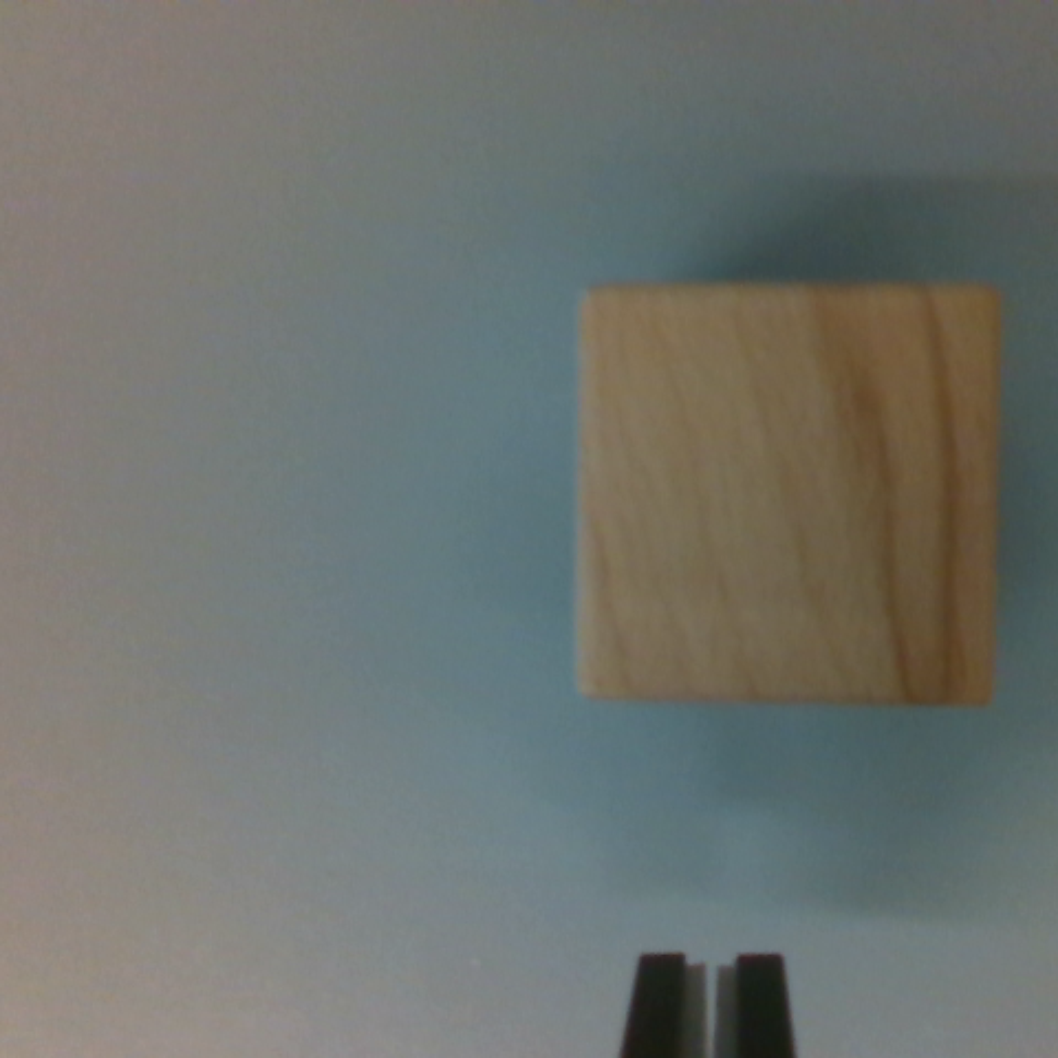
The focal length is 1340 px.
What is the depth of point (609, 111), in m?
0.182
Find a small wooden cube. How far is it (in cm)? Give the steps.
Location: (790, 439)
Edge pixels: (581, 490), (995, 494)
Size in pixels = √((995 − 581)² + (494 − 490)²) = 414 px
True size ≈ 4.3 cm
Distance from the camera = focal length × true size ÷ size in pixels = 1340 × 4.3 ÷ 414 = 13.9 cm
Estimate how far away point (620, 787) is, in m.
0.184
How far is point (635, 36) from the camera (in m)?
0.182
